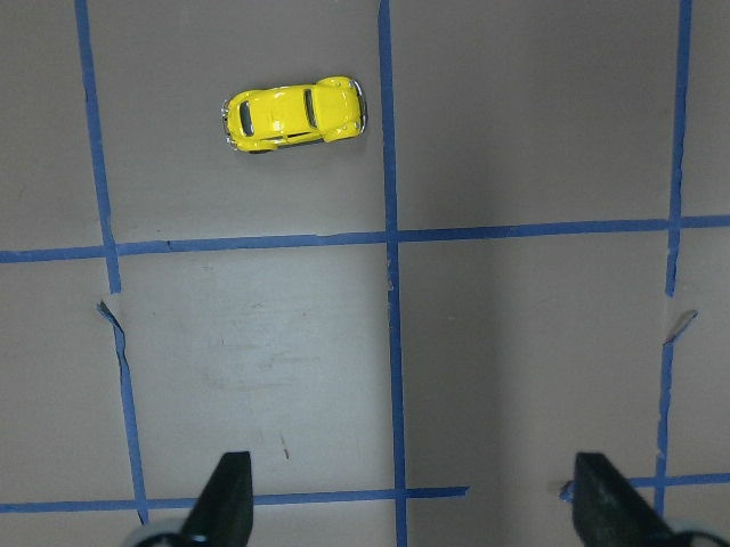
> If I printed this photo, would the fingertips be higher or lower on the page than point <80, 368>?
Lower
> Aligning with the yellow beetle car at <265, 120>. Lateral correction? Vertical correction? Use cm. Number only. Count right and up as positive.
-9.3, 14.8
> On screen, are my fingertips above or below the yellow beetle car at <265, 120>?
Below
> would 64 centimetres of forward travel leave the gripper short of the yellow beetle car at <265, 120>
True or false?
False
